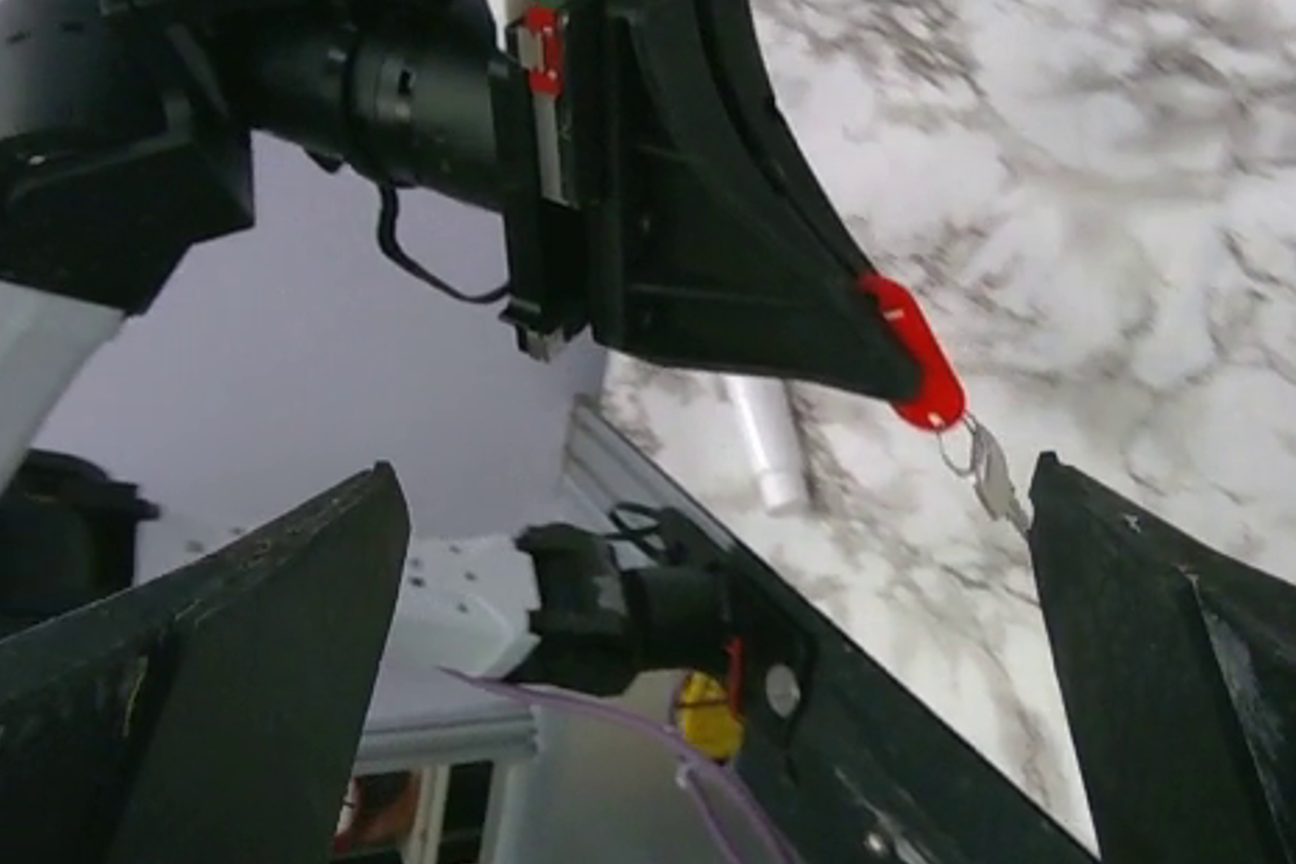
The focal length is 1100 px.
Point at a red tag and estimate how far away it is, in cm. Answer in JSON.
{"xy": [940, 402], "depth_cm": 28.7}
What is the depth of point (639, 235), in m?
0.278
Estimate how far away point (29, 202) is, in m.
0.277
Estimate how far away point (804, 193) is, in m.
0.278
